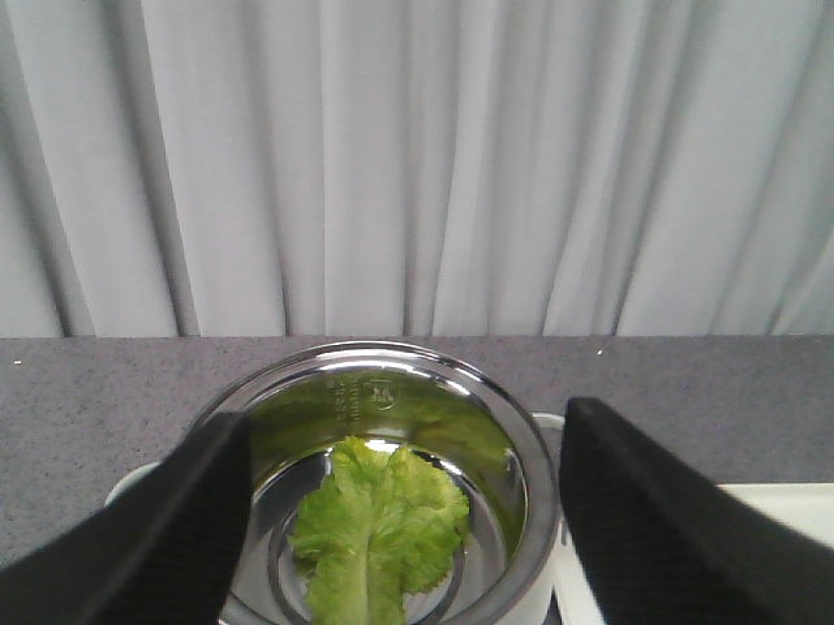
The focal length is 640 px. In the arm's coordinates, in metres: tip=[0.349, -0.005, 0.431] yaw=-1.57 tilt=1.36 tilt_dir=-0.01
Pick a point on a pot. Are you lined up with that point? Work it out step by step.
Pot: pixel (386, 393)
Spot straight below the gripper: below the image
Offset right in the image ≈ 0.001 m
Offset up in the image ≈ 0.283 m
Image right, in the arm's axes = (cos(yaw), sin(yaw)) = (cos(-1.57), sin(-1.57)) = (0.001, -1.000)
Image up, in the arm's axes = (-sin(yaw), cos(yaw)) = (1.000, 0.001)
Move = offset right × image right + offset up × image up = 0.001 × (0.001, -1.000) + 0.283 × (1.000, 0.001) = (0.283, -0.001) m
Goal = tip + move = (0.349, -0.005) + (0.283, -0.001) = (0.632, -0.006) m
Length of the move = √(0.283² + (-0.001)²) = 0.283 m
Lined up (within 0.02 m)? 0.283 ≥ 0.02, so no
